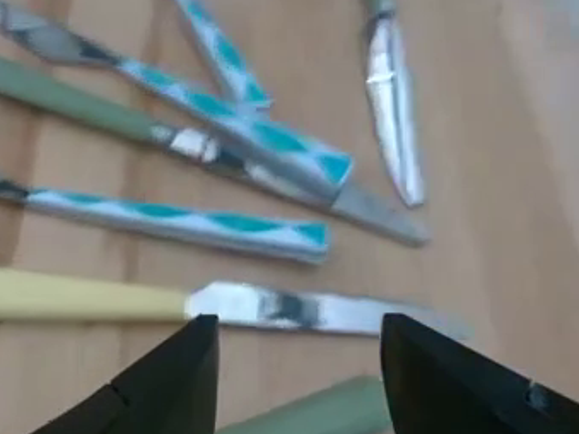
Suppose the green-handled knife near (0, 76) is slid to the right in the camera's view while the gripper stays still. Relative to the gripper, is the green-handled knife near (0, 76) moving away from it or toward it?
toward it

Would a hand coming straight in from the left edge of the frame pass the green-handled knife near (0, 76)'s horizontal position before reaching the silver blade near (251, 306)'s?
yes

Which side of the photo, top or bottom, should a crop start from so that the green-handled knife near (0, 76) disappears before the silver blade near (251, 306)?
top

